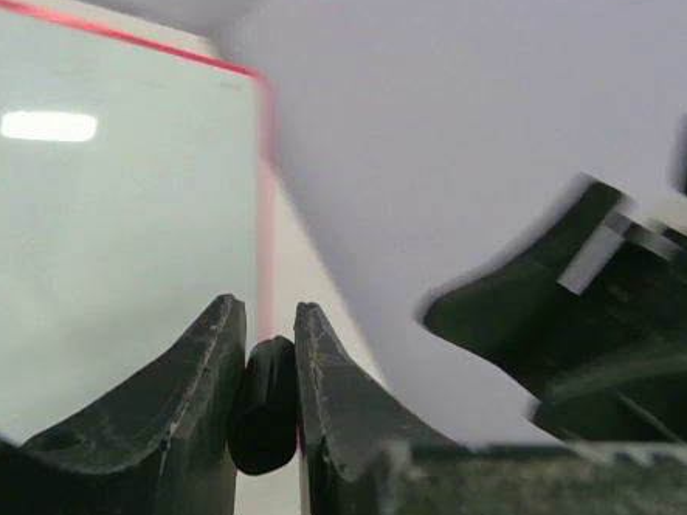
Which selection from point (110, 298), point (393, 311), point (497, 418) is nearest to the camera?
point (110, 298)

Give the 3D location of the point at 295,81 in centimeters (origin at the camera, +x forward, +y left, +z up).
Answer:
(102.8, 7.6, 27.2)

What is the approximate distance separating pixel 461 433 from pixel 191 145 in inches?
22.89

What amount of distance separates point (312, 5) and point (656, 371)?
2.896 feet

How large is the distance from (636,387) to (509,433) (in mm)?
678

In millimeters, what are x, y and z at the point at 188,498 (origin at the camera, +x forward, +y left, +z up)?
(73, 17, -26)

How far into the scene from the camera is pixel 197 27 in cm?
94.3

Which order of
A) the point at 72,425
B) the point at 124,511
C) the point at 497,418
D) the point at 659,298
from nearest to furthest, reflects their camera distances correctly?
the point at 124,511 → the point at 72,425 → the point at 659,298 → the point at 497,418

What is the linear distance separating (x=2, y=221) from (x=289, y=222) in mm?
491

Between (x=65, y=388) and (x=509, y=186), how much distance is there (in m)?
0.61

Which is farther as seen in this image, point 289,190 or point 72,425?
point 289,190

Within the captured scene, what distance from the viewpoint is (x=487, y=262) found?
89.4 cm

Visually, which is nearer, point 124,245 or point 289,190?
point 124,245

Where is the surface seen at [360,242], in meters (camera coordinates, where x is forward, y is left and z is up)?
(0.980, -0.022, 0.022)

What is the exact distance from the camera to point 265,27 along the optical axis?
1.02 m

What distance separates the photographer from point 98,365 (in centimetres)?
47.0

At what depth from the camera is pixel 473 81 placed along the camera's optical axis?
2.936 feet

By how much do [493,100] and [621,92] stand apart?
0.495ft

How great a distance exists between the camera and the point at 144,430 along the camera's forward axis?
76 mm

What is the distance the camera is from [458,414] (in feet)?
3.02

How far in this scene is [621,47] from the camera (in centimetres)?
80.9

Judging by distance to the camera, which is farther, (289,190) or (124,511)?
(289,190)

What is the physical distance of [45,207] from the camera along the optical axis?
0.42m
